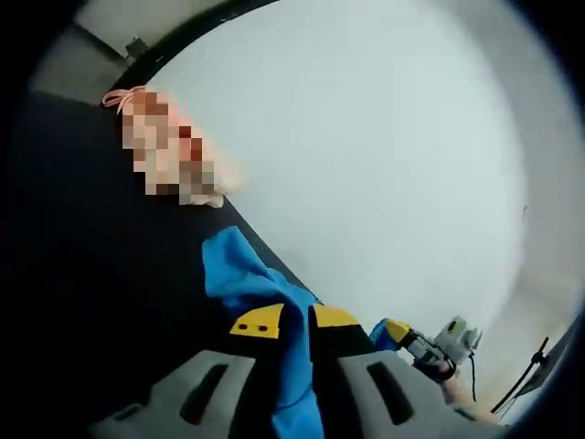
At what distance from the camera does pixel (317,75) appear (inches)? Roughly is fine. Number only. 13
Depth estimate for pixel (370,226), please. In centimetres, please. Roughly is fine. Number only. 44
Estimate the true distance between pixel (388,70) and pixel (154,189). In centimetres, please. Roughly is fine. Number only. 56
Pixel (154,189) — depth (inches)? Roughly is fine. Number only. 5
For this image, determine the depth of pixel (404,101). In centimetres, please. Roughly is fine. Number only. 38
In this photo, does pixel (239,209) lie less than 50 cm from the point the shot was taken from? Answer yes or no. yes
